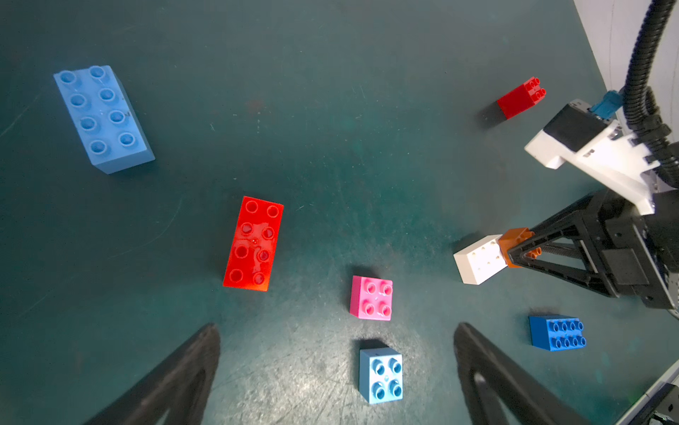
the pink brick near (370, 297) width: 35 millimeters.
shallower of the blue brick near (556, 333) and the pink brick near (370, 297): The pink brick.
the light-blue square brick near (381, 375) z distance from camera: 192 millimeters.
